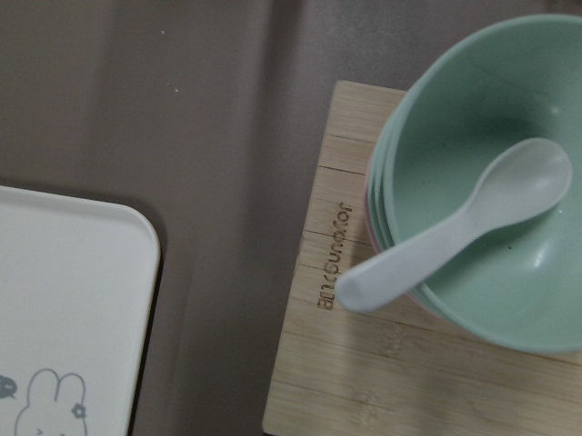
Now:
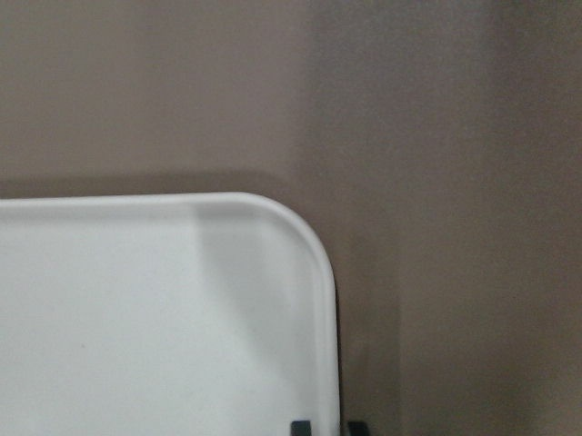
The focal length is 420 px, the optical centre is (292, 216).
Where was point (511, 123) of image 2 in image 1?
[248, 198]
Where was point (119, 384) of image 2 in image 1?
[14, 305]
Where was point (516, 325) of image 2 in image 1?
[236, 293]
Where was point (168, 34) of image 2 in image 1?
[105, 123]
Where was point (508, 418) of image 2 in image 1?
[225, 342]
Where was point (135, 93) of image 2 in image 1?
[79, 146]
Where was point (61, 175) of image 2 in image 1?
[21, 179]
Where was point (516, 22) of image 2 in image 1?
[257, 157]
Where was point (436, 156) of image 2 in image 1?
[216, 207]
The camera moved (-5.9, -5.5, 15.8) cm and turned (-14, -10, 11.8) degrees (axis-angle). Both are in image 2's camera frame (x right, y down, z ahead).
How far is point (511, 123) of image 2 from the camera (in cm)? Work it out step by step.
Same point in image 1: (248, 198)
Lens distortion: small
Without the rotation = (248, 198) rotated by (14, 10, -11.8) degrees = (307, 95)
Shift in x = 307 − 511 = -204 px
Pixels from centre = 307 − 292 = 15 px
Depth = (focal length × move right − pixels from centre × move ahead) / shift = (420 × (-5.9) − 15 × 15.8) / (-204) = (-2478 − 237) / (-204) = -2715 / (-204) = 13.3 cm
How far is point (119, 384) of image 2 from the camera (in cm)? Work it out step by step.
Same point in image 1: (14, 305)
Lens distortion: small
Without the rotation = (14, 305) rotated by (14, 10, -11.8) degrees = (127, 240)
Shift in y = 240 − 384 = -144 px
Pixels from centre = 240 − 216 = 24 px
Depth = (focal length × move down − pixels from centre × move ahead) / shift = (420 × (-5.5) − 24 × 15.8) / (-144) = (-2310 − 379.2) / (-144) = -2689.2 / (-144) = 18.7 cm
